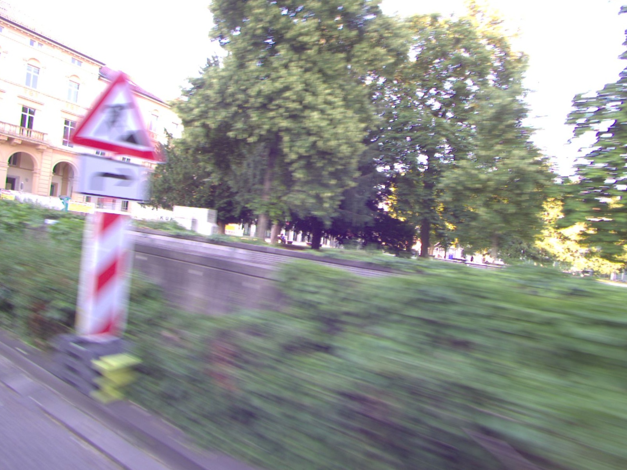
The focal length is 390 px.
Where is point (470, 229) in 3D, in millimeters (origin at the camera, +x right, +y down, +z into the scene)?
(6847, -236, 16745)

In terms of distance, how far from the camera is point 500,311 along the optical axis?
2475mm

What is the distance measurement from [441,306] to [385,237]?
30862mm

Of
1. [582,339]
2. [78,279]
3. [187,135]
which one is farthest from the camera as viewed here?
[187,135]

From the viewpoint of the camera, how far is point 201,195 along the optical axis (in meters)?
25.5

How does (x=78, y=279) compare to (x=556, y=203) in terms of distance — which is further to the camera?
(x=556, y=203)

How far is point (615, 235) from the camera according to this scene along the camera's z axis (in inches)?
507

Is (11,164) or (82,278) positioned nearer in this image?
(82,278)

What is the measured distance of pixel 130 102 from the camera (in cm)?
332

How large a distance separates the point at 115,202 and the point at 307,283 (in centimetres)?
175

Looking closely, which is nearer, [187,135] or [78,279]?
[78,279]

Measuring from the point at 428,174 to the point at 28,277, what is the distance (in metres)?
21.0

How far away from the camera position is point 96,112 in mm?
3096

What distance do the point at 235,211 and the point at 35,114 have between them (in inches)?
1129

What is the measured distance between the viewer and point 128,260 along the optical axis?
5224mm

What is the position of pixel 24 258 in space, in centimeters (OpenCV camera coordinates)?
(-325, 26, 441)

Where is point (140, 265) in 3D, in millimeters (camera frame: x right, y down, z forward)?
(-2026, 351, 4554)

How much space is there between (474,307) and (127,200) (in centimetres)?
290

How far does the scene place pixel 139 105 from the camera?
3403 mm

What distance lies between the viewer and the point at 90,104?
3.07 m

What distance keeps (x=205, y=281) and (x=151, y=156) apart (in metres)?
1.28

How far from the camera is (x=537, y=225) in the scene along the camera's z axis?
14.5 m

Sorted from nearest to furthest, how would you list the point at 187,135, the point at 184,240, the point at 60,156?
the point at 184,240
the point at 187,135
the point at 60,156
